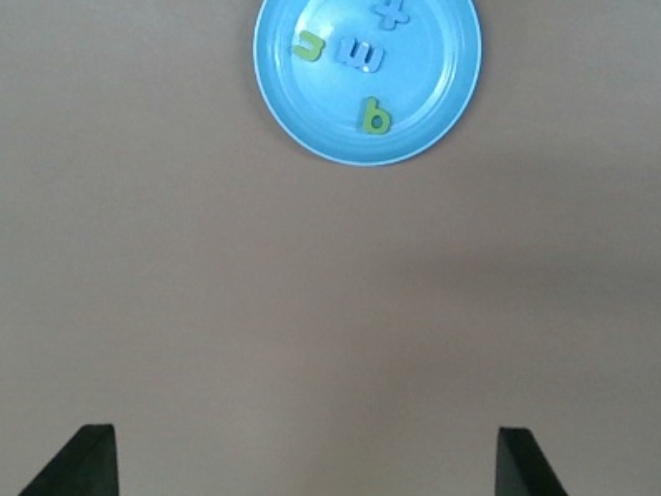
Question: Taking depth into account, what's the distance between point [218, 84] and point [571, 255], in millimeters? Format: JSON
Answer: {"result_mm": 377}

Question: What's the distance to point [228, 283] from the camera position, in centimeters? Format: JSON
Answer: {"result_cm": 64.7}

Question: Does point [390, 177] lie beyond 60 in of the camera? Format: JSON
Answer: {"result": false}

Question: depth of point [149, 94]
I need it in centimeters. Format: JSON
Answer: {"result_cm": 60.0}

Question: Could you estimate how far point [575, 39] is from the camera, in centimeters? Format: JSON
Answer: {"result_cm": 57.3}

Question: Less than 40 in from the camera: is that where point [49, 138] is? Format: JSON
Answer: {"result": true}

